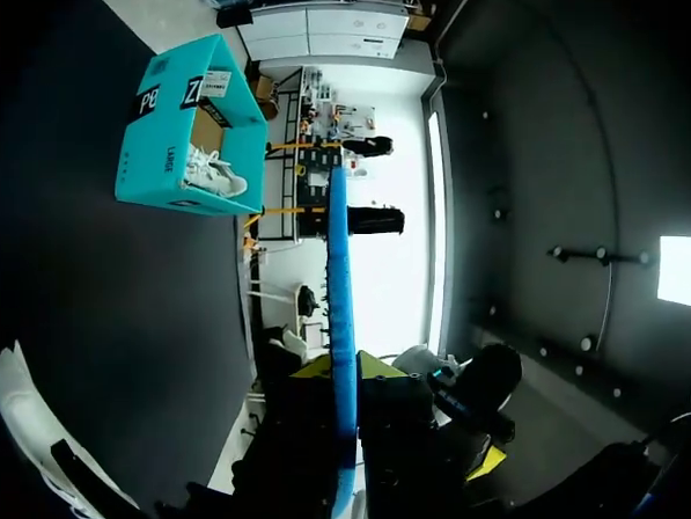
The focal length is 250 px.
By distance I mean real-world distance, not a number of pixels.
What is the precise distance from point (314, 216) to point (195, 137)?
6.517 feet

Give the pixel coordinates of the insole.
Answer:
(339, 311)

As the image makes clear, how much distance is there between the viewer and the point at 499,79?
2.10 meters

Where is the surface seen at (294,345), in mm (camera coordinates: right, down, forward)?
(-499, 840, 2249)

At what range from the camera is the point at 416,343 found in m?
3.46

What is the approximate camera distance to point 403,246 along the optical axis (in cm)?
331.9

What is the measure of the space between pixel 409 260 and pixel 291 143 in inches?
87.88

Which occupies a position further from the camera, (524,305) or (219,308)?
(524,305)

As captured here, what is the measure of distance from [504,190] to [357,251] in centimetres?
214.9

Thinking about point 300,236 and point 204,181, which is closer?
point 204,181

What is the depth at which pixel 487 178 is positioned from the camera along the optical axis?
2884 mm

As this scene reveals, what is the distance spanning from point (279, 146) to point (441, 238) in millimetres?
2258

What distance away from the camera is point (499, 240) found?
9.154ft

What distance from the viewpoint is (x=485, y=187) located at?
2.90 meters

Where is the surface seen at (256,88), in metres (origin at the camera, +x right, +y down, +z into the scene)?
(-1.163, -2.197, 2.437)

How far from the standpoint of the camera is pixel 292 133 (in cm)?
307.3

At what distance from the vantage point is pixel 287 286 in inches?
125.44

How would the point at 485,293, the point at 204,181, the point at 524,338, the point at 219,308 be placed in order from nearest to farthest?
the point at 204,181, the point at 219,308, the point at 524,338, the point at 485,293
